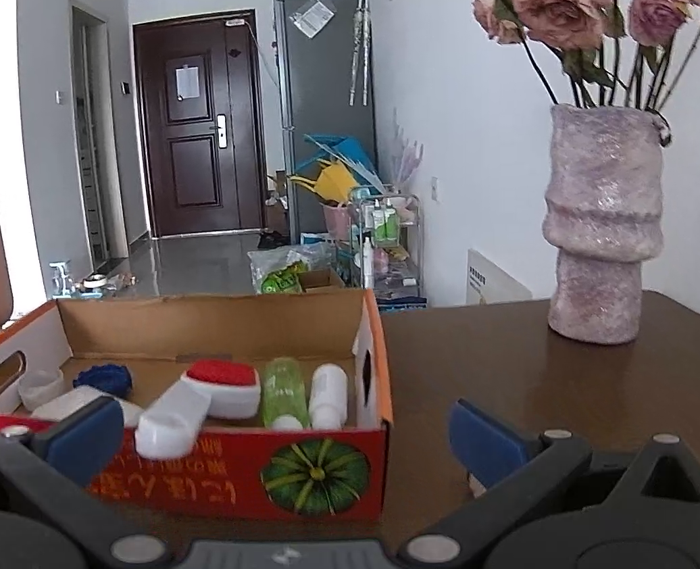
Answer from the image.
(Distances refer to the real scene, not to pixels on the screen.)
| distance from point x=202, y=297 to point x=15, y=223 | 254.3 cm |
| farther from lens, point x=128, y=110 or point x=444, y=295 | point x=128, y=110 |
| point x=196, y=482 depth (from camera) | 25.6 cm |
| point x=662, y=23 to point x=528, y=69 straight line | 75.4 cm |
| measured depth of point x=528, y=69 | 100.1 cm |
